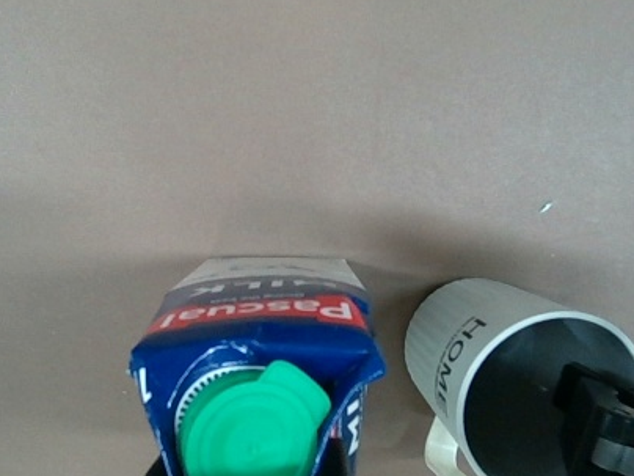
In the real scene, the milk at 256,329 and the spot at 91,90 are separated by 7.8 inches, point to point.
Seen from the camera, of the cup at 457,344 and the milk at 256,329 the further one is the cup.
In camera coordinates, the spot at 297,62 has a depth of 12.0 inches.
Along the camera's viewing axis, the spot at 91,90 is 11.7 inches out.
